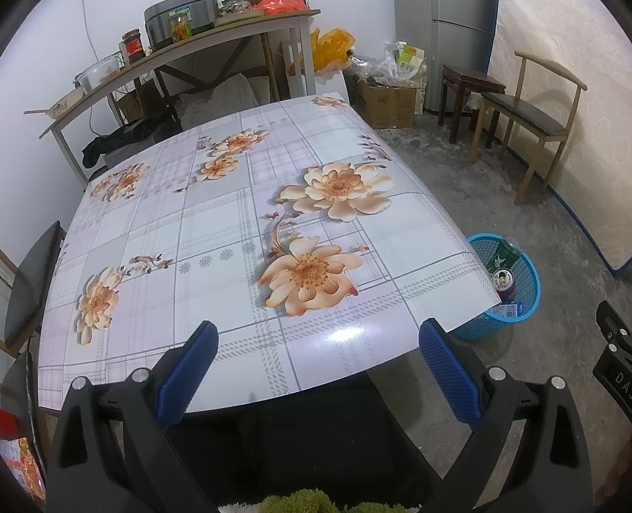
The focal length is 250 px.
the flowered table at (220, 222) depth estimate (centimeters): 27.9
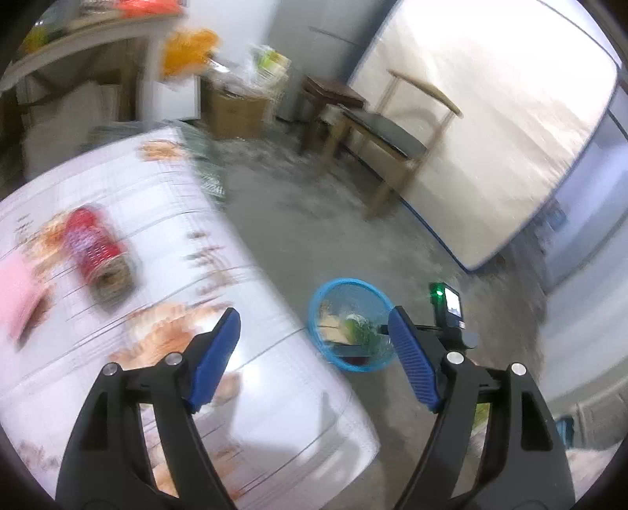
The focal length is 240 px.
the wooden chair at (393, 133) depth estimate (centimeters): 100.2
